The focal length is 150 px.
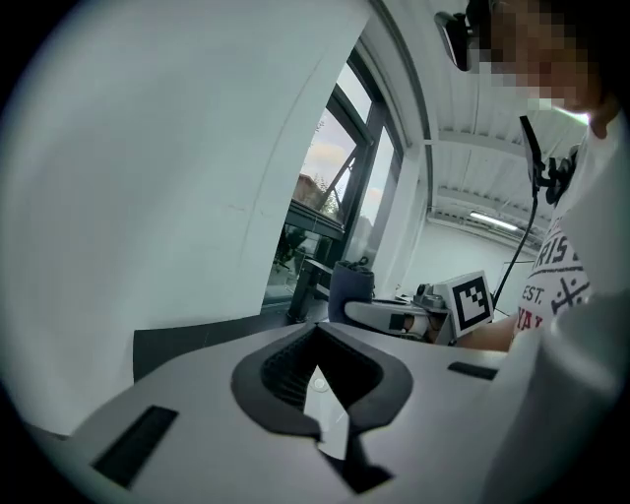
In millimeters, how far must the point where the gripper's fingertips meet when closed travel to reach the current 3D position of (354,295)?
82

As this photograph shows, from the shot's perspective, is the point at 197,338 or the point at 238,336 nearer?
the point at 197,338

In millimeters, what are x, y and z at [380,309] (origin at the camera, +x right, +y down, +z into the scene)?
(77, 71, 161)

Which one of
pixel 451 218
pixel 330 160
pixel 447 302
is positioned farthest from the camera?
pixel 451 218

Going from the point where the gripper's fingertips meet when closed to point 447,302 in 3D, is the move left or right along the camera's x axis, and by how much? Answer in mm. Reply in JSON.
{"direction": "right", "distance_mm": 138}

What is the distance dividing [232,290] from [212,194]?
0.758ft

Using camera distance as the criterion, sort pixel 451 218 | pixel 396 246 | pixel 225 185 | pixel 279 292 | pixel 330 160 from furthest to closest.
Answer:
pixel 451 218, pixel 396 246, pixel 279 292, pixel 330 160, pixel 225 185

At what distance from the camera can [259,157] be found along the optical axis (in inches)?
11.49

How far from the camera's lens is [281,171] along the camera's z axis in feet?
1.127

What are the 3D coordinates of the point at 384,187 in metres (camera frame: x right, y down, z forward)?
(0.949, -0.863, 1.851)

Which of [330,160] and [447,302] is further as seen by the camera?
[330,160]

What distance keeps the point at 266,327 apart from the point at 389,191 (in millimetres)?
2260

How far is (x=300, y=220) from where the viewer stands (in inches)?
32.07

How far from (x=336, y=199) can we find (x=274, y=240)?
0.849 meters

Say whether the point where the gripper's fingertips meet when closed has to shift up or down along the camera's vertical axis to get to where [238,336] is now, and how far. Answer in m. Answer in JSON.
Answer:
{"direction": "down", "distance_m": 0.140}

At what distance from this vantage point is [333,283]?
7.61 inches

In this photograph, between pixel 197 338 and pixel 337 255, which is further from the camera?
pixel 337 255

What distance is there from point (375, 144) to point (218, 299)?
1.506 meters

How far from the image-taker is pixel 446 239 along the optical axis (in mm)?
3252

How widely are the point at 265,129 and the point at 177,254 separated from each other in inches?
12.88

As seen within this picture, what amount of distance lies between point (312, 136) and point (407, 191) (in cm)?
183.0

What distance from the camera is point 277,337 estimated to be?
8.4 cm

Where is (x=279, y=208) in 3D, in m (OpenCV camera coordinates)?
(-0.094, -0.109, 0.373)

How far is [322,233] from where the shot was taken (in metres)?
0.984

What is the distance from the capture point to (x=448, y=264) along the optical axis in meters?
3.167

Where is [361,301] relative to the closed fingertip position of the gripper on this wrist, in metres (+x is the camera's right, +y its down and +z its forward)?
(0.051, 0.013, 0.070)

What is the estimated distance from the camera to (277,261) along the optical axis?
3.200ft
